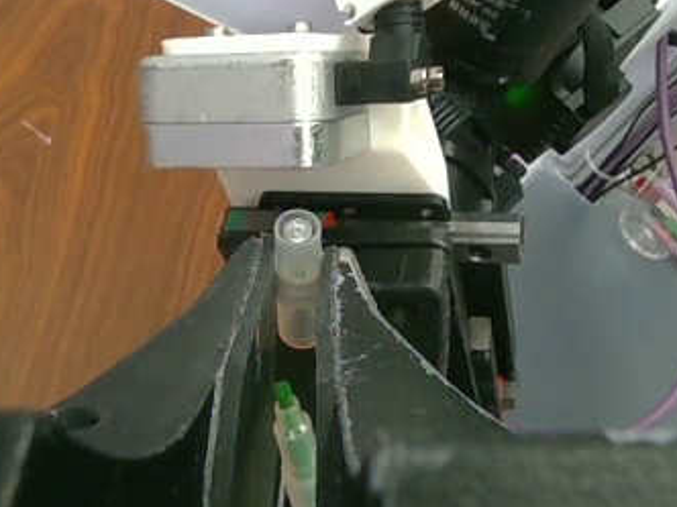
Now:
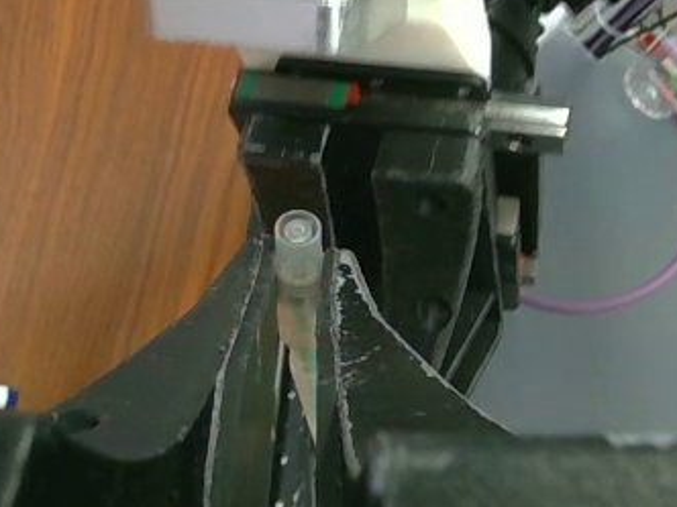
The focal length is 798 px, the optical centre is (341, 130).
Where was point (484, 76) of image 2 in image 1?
[443, 196]
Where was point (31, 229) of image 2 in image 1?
[36, 371]
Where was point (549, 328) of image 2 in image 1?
hidden
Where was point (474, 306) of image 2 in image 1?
hidden
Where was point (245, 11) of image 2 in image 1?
[229, 135]
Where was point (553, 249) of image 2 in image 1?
[556, 391]
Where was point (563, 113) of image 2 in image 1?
[516, 226]
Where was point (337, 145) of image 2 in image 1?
hidden
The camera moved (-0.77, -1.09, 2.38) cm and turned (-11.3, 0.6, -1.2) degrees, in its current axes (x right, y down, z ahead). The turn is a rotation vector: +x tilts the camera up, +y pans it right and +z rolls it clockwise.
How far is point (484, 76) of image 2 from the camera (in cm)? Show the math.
In image 1: (443, 196)
Lens distortion: small
With the camera's turn undone = (443, 196) rotated by (11.3, -0.6, 1.2) degrees = (435, 40)
Shift in x = 435 - 484 = -49 px
Pixels from centre = 435 - 341 = 94 px
Depth = (focal length × move right - pixels from centre × move ahead) / shift = (798 × (-0.77) - 94 × 2.38) / (-49) = (-614.46 - 223.72) / (-49) = -838.18 / (-49) = 17.1 cm
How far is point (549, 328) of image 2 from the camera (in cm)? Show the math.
In image 1: hidden, so can't triangulate
Depth ≈ 55.0 cm
